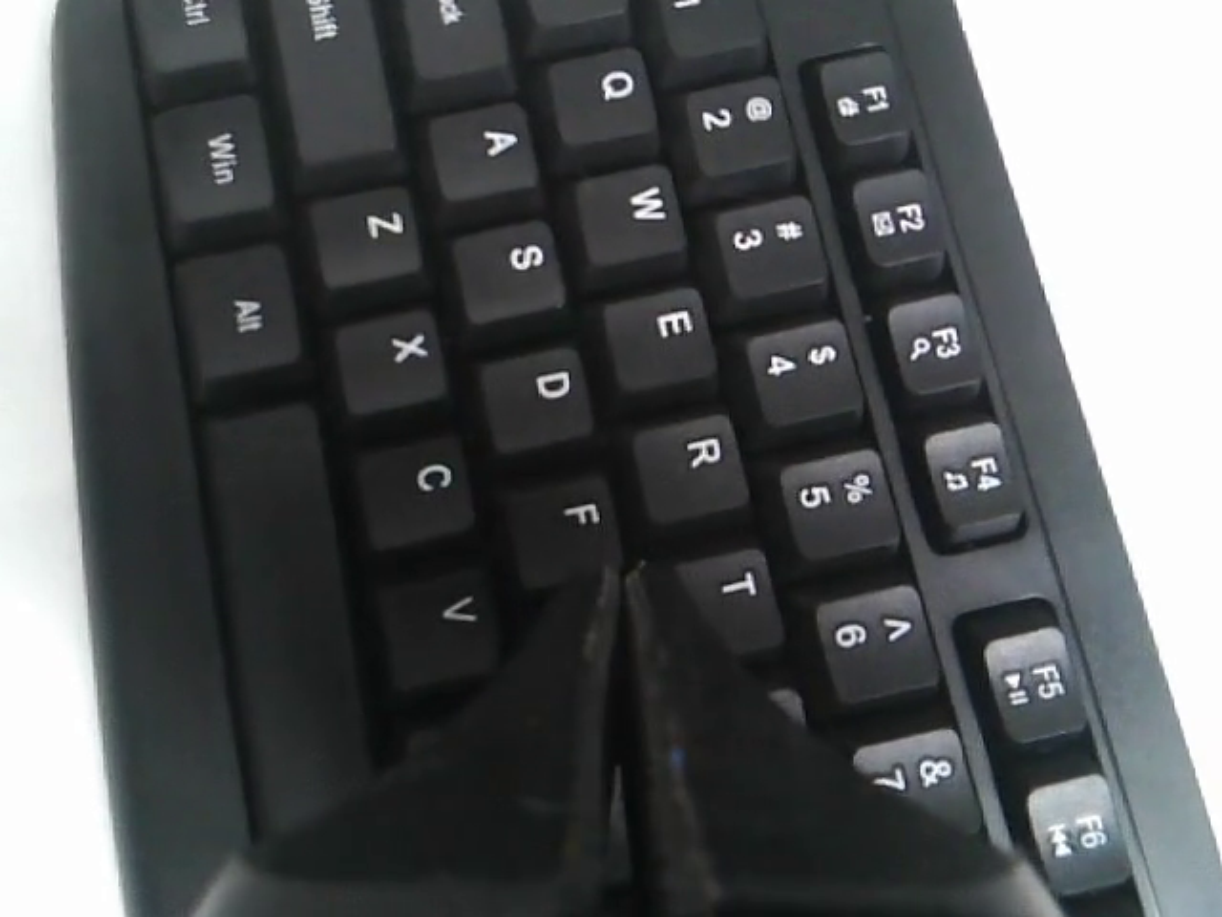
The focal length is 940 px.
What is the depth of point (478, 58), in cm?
14.1
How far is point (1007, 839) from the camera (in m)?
0.12
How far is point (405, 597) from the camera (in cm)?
12.8
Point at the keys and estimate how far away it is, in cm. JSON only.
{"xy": [554, 249], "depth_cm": 13.6}
